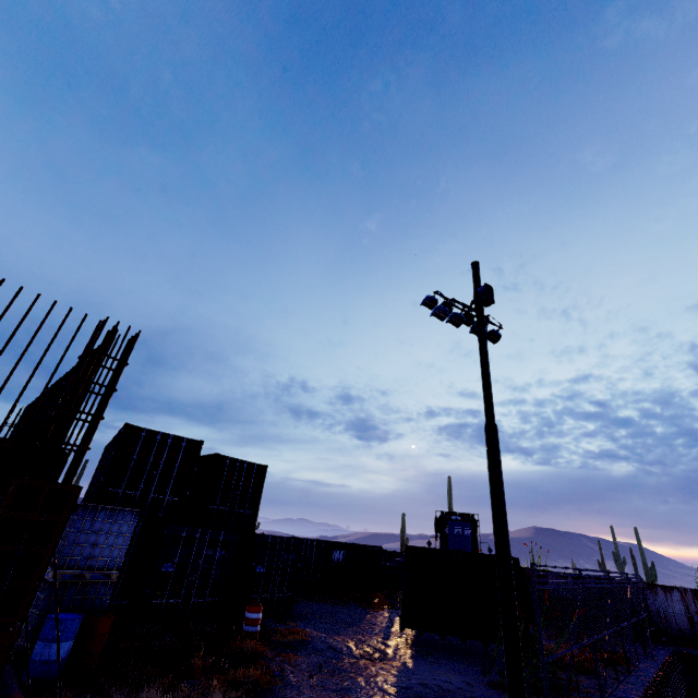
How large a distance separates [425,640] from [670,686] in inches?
318

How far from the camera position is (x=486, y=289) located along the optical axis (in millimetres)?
10891

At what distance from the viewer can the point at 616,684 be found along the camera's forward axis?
31.9ft

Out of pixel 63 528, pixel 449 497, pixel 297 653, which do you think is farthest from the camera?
pixel 449 497

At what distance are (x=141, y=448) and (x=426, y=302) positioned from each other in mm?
10264

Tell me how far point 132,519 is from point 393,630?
9.92 m

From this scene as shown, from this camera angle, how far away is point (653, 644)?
50.5 ft

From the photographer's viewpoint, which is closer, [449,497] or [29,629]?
[29,629]

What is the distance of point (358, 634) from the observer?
709 inches

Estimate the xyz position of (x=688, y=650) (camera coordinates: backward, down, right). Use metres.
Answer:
(-15.30, 13.22, 14.89)

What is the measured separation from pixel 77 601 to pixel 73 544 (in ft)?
3.60

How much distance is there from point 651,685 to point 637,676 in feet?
2.90

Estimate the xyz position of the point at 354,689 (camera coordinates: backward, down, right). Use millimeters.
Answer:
(-7289, 7118, 125)

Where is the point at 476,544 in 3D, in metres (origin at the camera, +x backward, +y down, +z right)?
(-15.37, 8.62, 5.59)

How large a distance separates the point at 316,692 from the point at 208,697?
2.33m

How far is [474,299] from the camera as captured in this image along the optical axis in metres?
11.3

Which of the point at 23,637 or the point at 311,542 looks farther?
the point at 311,542

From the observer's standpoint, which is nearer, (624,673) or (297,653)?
(297,653)

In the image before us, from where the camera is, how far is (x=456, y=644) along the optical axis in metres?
11.8

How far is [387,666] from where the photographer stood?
13.3m

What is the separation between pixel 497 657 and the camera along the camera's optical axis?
35.6 ft

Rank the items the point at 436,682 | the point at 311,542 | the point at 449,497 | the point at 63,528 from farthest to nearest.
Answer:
the point at 449,497 > the point at 311,542 > the point at 436,682 > the point at 63,528

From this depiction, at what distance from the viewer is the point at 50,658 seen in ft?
19.4
